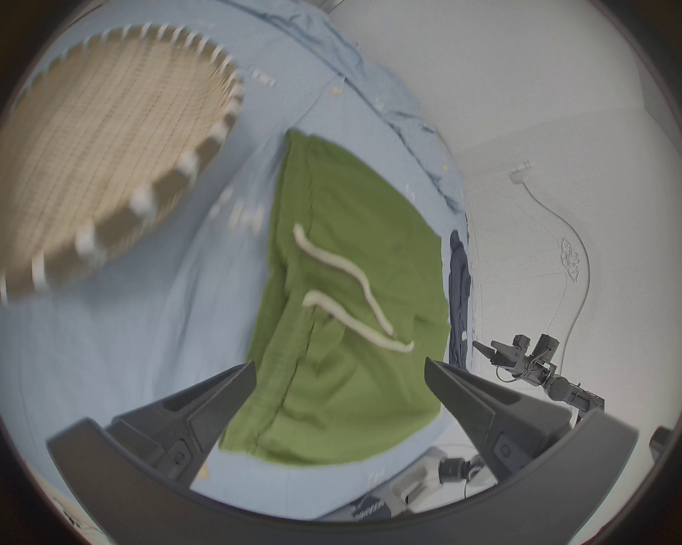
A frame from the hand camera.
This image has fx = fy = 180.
Query: Please report the distance between the lens and the spot at (452, 381).
Result: 6.7 cm
Query: Give me the depth of the spot at (421, 227).
Result: 40.2 cm
Query: The spot at (194, 347) and the spot at (449, 321): distance?
Result: 61.2 cm
Query: does the spot at (194, 347) sit further than 5.9 cm away from the lens
Write 1 for yes and 0 for no.
Result: 1
Query: Would the spot at (384, 345) be more than 30 cm from the camera in this shot? Write 1 for yes and 0 for no.
Result: 0
